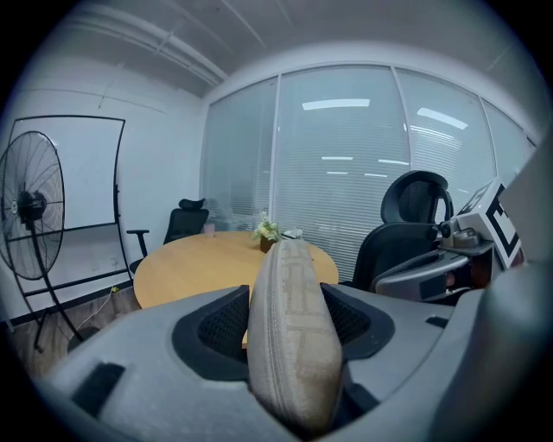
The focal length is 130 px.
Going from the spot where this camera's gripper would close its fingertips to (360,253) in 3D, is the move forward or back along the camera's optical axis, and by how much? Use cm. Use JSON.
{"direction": "forward", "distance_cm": 16.4}

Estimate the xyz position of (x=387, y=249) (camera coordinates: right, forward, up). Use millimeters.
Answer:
(247, 248, -66)

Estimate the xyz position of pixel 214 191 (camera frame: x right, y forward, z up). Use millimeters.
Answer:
(-766, 1411, 354)

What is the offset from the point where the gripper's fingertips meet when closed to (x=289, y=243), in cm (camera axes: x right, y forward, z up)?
(0.0, 0.3, 3.4)

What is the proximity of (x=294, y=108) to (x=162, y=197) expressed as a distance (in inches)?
65.05

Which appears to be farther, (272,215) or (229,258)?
(272,215)

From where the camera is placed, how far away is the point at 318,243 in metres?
0.997

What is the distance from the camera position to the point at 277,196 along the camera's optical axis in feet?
3.579

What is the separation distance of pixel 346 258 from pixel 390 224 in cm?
77.3

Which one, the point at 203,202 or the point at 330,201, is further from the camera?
the point at 203,202

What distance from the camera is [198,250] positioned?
2.061 ft

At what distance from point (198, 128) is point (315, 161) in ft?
5.403

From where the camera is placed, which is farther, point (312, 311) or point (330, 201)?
point (330, 201)

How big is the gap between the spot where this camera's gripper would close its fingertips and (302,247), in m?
0.033

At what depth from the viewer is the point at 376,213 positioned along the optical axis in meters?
0.796

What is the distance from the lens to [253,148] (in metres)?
1.134

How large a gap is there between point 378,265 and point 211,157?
5.857ft

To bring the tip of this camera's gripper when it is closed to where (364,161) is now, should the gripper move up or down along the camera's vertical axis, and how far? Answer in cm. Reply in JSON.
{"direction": "up", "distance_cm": 47.6}

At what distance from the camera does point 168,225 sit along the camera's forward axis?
4.018 ft

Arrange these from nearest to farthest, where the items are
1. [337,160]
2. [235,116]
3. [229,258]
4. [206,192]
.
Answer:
[229,258] → [337,160] → [235,116] → [206,192]

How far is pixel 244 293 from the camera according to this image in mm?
79

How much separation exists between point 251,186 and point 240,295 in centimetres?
121.3

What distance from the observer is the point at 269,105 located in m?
1.006

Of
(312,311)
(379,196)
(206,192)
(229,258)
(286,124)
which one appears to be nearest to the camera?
(312,311)

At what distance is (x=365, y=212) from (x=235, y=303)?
0.991 metres

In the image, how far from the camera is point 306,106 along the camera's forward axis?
0.878 m

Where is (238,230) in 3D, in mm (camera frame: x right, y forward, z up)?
(-433, 1328, -91)
